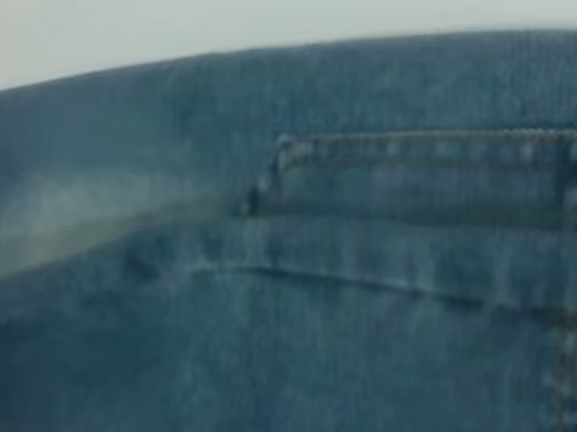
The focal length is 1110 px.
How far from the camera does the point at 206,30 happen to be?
0.359 meters

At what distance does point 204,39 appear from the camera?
0.359m

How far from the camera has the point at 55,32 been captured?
0.412 metres

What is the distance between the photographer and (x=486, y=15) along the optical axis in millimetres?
291

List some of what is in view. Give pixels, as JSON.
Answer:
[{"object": "back pocket", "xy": [451, 174]}]

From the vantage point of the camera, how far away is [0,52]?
432 mm

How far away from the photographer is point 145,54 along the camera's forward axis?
1.235 ft
